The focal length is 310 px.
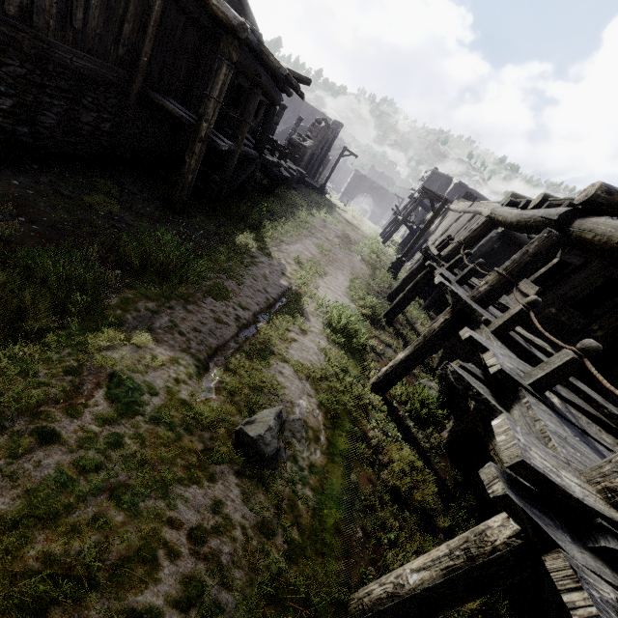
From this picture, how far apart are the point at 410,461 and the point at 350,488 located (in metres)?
1.63

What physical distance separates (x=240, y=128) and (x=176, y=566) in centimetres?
1127

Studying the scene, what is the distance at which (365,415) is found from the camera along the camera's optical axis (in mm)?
6371

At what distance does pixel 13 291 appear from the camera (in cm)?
423

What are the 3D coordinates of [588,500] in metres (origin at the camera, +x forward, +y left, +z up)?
(2.07, -1.87, -1.28)

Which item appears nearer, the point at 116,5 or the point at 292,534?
the point at 292,534

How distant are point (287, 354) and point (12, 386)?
4006mm

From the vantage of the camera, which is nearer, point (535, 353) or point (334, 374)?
point (535, 353)

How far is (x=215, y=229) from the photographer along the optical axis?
384 inches

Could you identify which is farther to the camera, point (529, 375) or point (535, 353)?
point (535, 353)

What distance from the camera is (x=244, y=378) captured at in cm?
504

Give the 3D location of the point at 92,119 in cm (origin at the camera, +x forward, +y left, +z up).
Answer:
(762, 535, 468)

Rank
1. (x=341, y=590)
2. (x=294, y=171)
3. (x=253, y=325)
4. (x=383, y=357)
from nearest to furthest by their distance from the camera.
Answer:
(x=341, y=590), (x=253, y=325), (x=383, y=357), (x=294, y=171)

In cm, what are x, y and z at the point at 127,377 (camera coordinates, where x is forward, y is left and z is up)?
(397, 233, -87)

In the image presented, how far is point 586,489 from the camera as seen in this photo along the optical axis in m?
2.20

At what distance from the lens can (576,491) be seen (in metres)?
2.11

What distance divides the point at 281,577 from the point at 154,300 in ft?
14.5

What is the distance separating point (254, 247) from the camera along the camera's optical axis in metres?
9.82

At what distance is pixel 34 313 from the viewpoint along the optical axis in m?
3.99

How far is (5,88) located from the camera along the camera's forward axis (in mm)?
5762

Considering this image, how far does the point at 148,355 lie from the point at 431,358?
9450mm

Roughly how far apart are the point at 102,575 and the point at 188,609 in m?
0.75

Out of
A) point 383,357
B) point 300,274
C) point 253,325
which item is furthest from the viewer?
point 300,274
